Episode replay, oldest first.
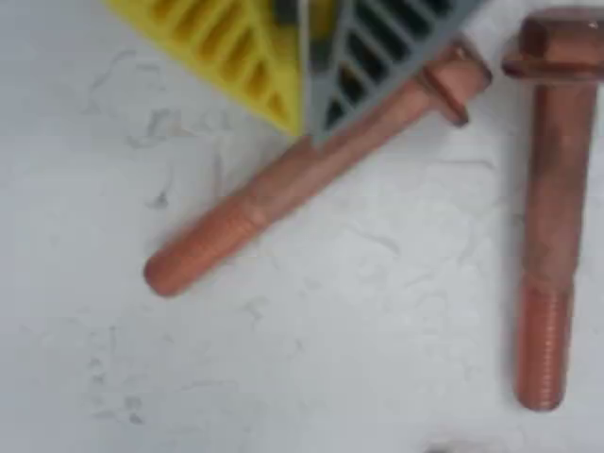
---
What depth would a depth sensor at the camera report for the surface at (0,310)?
15.0 centimeters.
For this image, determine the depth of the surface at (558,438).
15.4 centimeters.
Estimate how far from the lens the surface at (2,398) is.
15.9 centimeters.
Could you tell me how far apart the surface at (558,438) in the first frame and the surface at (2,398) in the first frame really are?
20.6 centimeters.
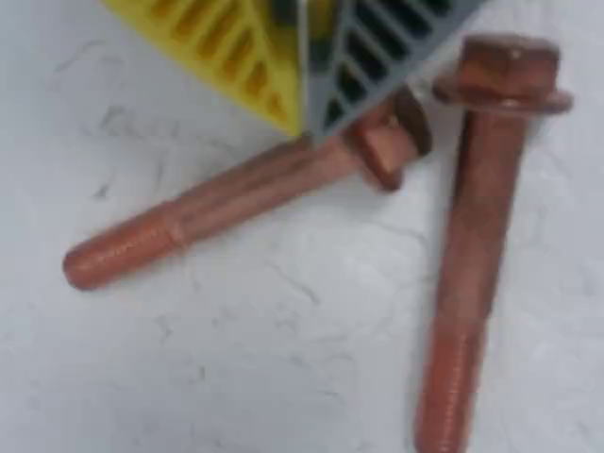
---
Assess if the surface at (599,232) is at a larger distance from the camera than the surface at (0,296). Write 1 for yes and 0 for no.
0
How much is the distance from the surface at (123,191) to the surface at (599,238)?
14.8 centimeters.
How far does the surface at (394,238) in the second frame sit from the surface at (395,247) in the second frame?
0.3 centimeters.
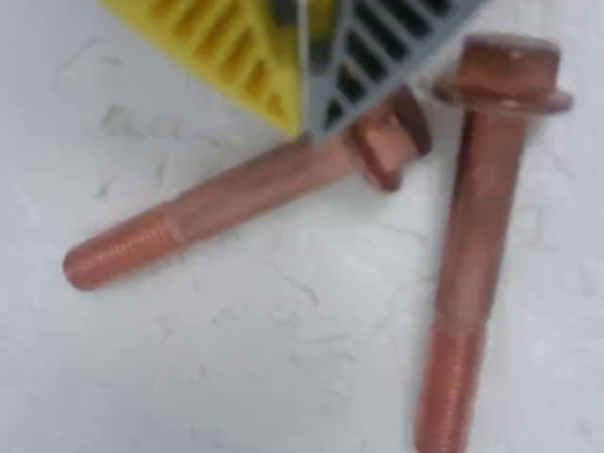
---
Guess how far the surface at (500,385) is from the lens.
14.1 centimeters.
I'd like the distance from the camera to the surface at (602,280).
12.9 centimeters.
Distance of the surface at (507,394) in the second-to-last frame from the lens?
14.2 centimeters.
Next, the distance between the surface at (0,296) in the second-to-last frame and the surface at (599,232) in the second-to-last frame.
20.0 centimeters.
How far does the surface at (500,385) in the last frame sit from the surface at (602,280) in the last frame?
4.6 centimeters.
